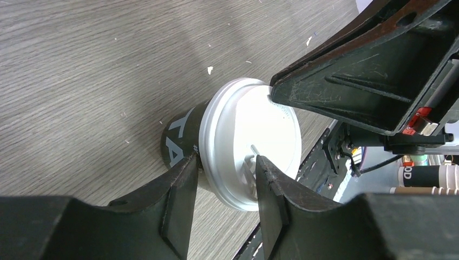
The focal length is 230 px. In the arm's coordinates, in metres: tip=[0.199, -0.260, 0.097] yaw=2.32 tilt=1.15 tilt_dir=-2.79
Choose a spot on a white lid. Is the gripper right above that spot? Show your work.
White lid: at (249, 125)
Going straight down, the gripper lands at: (225, 159)
Offset right in the picture ≈ 0.006 m
Offset up in the picture ≈ 0.021 m
Picture right, in the arm's axes = (cos(yaw), sin(yaw)) = (cos(2.32), sin(2.32)) = (-0.681, 0.732)
Picture up, in the arm's axes = (-sin(yaw), cos(yaw)) = (-0.732, -0.681)
Move = offset right × picture right + offset up × picture up = 0.006 × (-0.681, 0.732) + 0.021 × (-0.732, -0.681) = (-0.019, -0.010) m
New position = tip + move = (0.199, -0.260) + (-0.019, -0.010) = (0.180, -0.270) m
Distance to move = √((-0.019)² + (-0.010)²) = 0.021 m
Lined up (within 0.02 m)? 0.021 ≥ 0.02, so no
